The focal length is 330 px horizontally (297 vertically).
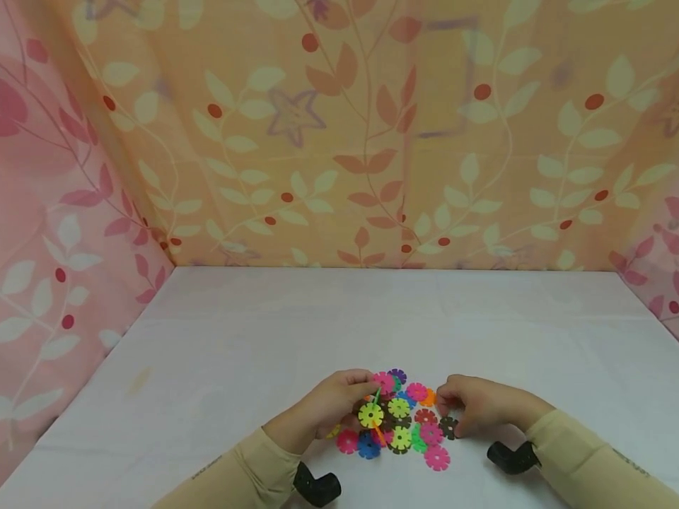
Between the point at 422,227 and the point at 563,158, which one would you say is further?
the point at 422,227

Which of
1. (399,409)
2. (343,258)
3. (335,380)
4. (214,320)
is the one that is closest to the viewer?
(335,380)

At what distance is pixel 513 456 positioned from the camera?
0.389 meters

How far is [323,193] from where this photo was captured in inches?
25.26

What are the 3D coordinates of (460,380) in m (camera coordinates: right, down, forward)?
(0.176, 0.205, 0.478)

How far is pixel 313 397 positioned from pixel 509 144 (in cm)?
52.2

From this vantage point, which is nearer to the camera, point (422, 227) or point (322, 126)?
point (322, 126)

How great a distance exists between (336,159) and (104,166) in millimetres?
404

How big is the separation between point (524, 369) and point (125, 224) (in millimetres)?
758

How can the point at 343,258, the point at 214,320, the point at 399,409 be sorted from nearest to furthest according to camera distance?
1. the point at 399,409
2. the point at 214,320
3. the point at 343,258

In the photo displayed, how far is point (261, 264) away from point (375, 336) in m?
0.356

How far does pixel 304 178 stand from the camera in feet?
2.041

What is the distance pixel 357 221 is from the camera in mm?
680

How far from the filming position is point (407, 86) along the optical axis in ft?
1.618

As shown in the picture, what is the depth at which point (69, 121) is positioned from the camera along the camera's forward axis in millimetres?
526

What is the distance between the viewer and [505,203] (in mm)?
618

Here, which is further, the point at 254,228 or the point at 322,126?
the point at 254,228

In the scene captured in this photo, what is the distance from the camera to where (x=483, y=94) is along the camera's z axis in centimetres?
50.0

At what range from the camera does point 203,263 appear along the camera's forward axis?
31.98 inches

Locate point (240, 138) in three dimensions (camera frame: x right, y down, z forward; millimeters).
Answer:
(-172, -224, 582)

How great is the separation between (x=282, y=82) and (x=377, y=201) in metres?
0.271

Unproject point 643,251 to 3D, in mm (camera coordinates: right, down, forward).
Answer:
(604, -8, 642)

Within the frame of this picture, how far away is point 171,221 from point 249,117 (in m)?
0.321
